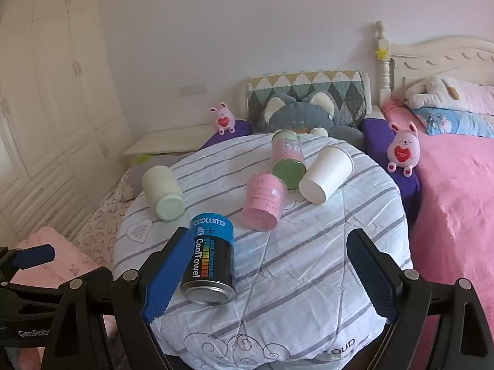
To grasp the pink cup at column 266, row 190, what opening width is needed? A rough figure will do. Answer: ~5 cm.
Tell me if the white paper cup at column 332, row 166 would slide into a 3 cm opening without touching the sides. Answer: No.
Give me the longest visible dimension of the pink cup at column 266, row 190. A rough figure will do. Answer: ~9 cm.
